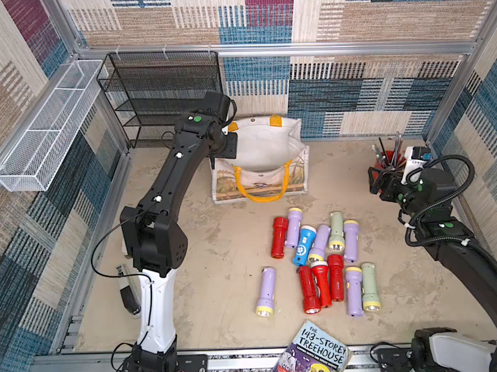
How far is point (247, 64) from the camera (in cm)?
102.8
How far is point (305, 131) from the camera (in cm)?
124.9
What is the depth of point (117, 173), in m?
1.201
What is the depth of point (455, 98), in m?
1.095
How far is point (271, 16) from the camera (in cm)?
89.9
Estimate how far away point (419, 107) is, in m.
1.169
